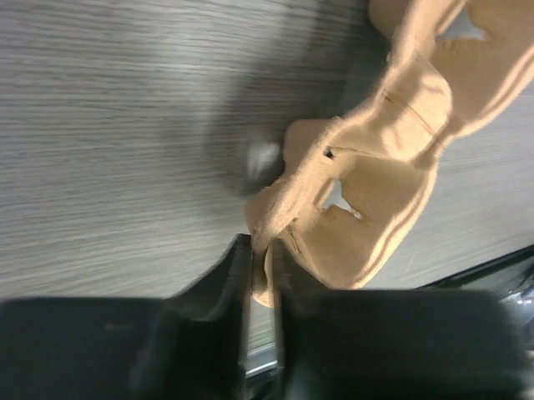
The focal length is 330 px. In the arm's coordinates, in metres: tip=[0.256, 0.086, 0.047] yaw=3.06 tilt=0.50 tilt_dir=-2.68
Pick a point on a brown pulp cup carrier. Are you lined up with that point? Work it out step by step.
Brown pulp cup carrier: pixel (442, 89)
Spot straight below the gripper: (230, 197)
Error right in the image ≈ 0.080 m
Error up in the image ≈ 0.062 m
Image right, in the arm's axes = (cos(yaw), sin(yaw)) = (cos(3.06), sin(3.06)) = (-0.997, 0.082)
Image up, in the arm's axes = (-sin(yaw), cos(yaw)) = (-0.082, -0.997)
Move = error right × image right + error up × image up = 0.080 × (-0.997, 0.082) + 0.062 × (-0.082, -0.997) = (-0.085, -0.055) m
Target = tip + move = (0.256, 0.086) + (-0.085, -0.055) = (0.171, 0.031) m
Length of the move = √((-0.085)² + (-0.055)²) = 0.101 m
Lined up (within 0.02 m)? 0.101 ≥ 0.02, so no
